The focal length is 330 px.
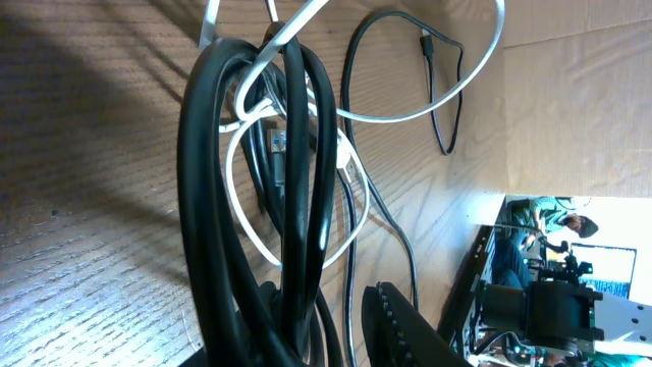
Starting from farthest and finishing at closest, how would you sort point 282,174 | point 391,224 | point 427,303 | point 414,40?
point 427,303
point 414,40
point 391,224
point 282,174

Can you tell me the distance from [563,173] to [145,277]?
101.2 centimetres

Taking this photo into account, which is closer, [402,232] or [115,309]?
[115,309]

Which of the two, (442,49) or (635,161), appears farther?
(635,161)

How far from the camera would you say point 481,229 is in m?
0.656

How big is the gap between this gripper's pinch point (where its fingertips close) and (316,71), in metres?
0.069

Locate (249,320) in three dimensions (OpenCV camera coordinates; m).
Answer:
(-0.017, 0.030, 0.071)

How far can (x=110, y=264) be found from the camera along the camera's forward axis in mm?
117

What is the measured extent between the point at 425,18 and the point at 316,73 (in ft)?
1.103

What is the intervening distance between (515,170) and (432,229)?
0.672 meters

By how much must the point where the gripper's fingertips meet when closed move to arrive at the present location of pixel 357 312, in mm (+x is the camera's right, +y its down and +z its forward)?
(23, 67, 165)

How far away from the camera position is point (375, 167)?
0.282m

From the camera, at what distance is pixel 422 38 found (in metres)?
0.365

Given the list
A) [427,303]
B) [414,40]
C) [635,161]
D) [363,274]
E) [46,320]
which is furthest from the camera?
[635,161]

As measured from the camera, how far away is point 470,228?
0.582 meters

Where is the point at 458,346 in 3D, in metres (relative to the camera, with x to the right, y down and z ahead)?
(0.173, 0.214, 0.435)

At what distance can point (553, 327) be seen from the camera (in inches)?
16.04

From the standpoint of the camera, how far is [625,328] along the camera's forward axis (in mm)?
374

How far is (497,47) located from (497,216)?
41.7 cm

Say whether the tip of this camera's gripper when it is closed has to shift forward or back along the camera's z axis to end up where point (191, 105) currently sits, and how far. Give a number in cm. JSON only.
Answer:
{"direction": "back", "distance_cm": 2.7}

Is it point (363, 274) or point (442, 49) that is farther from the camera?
point (442, 49)

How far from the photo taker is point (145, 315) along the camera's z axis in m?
0.127

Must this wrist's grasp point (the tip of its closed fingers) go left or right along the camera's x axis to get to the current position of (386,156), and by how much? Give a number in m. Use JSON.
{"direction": "right", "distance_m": 0.054}

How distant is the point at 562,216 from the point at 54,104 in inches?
153.47

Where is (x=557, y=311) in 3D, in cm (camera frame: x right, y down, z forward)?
(28.9, 16.0, 41.3)

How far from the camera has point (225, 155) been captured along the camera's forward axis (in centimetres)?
15.5

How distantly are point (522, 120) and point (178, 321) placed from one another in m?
0.970
